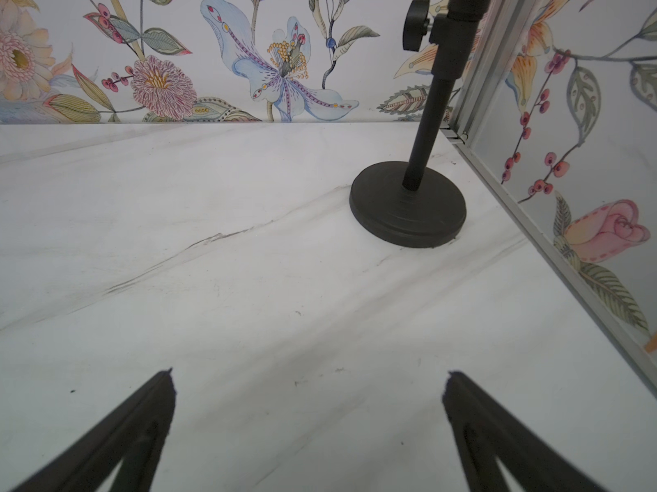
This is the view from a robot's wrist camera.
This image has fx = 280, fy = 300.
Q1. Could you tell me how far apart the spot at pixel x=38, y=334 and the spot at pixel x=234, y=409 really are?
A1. They're about 0.145 meters apart.

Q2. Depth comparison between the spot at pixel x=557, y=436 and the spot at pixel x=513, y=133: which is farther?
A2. I'd go with the spot at pixel x=513, y=133.

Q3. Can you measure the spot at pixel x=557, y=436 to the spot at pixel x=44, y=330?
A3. They're about 0.325 meters apart.

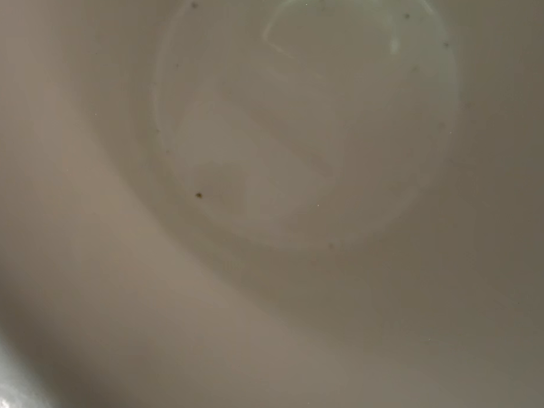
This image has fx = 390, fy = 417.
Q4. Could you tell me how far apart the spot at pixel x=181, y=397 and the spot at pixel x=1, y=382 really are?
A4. They're about 0.048 meters apart.

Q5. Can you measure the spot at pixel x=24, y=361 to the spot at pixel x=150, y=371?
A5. They're about 0.034 meters apart.

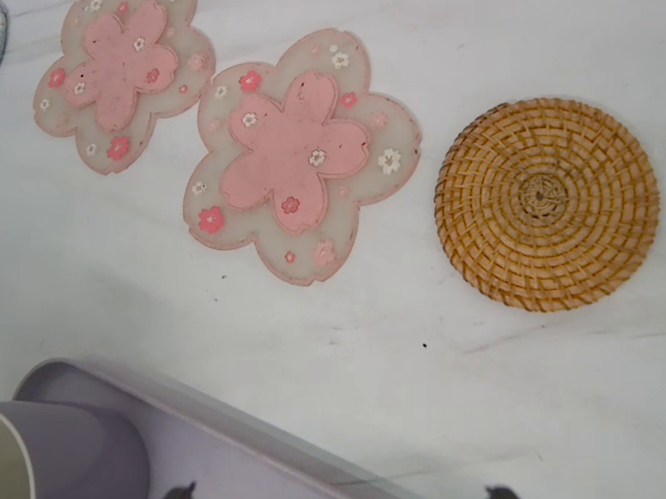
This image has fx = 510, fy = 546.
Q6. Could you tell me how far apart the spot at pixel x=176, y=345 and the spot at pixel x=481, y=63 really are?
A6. They're about 0.240 meters apart.

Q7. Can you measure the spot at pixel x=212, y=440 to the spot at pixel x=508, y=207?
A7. They're about 0.202 meters apart.

